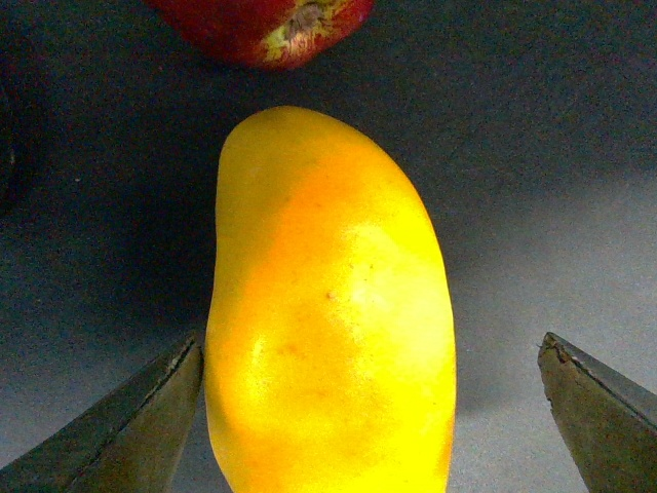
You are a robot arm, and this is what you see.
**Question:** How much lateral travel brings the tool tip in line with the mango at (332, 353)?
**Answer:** left 0.3 in

